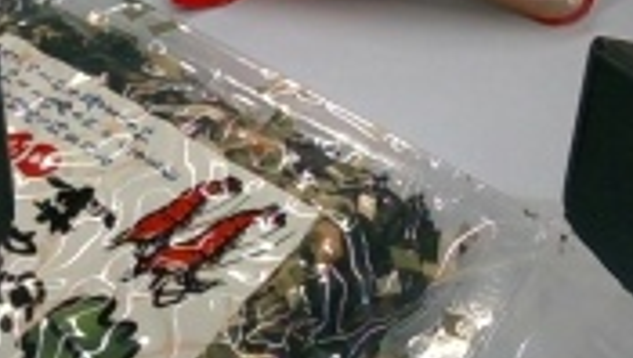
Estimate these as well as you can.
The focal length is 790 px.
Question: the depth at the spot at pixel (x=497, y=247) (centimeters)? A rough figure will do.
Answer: 21 cm.

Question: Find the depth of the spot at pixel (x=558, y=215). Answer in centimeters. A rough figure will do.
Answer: 23 cm.

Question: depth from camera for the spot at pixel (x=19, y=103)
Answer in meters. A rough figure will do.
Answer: 0.22 m.

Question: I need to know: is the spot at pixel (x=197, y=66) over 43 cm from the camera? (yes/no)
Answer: No.

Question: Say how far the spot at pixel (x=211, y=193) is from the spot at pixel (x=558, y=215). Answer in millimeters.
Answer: 98 mm.

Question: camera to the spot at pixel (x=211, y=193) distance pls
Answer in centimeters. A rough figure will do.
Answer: 21 cm.

